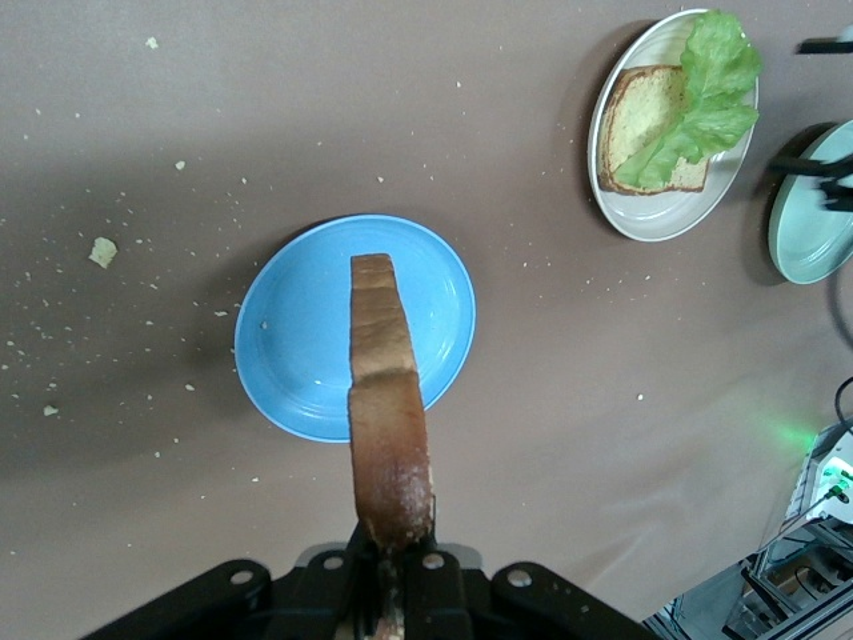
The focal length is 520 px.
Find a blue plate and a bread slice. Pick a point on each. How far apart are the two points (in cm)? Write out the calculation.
Blue plate: pixel (291, 340), depth ≈ 40.7 cm
Bread slice: pixel (392, 480), depth ≈ 11.7 cm
Offset in the image plane ≈ 10.4 cm
Depth offset = 40.7 − 11.7 = 29.0 cm
Straight-line distance = √(offset in the image plane² + depth offset²) = √(10.4² + 29.0²) = 30.8 cm
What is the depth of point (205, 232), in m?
0.354
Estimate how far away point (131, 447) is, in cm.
39.2
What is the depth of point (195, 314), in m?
0.373
